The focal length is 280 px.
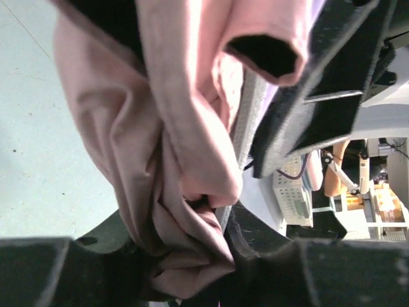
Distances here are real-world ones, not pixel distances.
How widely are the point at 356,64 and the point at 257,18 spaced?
10.6cm

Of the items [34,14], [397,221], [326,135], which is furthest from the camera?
[397,221]

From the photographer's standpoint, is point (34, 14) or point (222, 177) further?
point (34, 14)

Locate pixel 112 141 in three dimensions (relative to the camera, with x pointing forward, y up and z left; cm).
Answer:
(6.6, 0.3, 2.2)

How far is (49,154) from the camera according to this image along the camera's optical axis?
233mm

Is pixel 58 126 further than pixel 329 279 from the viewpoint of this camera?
Yes

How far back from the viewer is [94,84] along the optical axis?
0.061m

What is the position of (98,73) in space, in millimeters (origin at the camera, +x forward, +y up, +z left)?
(60, 18, 24)

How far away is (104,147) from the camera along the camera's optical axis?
0.068 m

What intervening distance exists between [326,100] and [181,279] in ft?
0.367

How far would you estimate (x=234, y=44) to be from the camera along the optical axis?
2.21 inches

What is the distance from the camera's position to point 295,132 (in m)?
0.129

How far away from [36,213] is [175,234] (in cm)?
19.4

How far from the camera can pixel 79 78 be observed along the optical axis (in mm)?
61

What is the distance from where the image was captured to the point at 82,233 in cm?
25.2

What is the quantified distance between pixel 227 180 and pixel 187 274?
0.101ft

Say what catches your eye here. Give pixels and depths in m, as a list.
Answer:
- umbrella fabric (175, 192): 0.070 m

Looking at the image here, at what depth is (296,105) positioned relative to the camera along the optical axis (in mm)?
117
